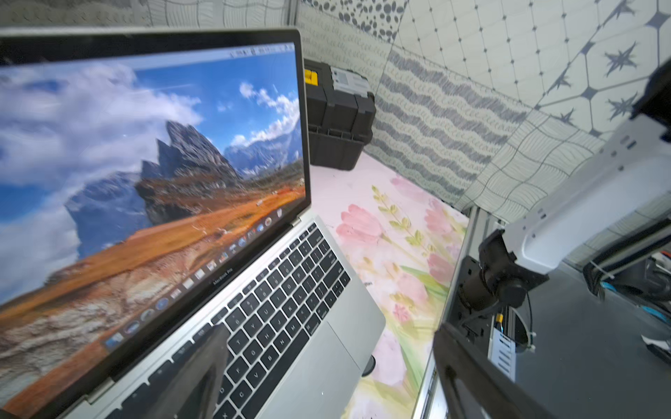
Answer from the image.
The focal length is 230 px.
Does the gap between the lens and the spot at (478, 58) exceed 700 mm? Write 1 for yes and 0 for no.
0

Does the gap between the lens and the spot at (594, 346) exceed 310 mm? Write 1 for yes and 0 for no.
1

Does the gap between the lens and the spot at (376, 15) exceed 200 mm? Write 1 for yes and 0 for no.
1

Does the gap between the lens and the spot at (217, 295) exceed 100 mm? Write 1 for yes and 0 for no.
1

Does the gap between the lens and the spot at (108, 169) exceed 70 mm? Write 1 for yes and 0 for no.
1

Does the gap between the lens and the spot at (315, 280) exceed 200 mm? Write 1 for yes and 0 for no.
1

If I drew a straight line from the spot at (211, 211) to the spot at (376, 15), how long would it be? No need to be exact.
My estimate is 620 mm.

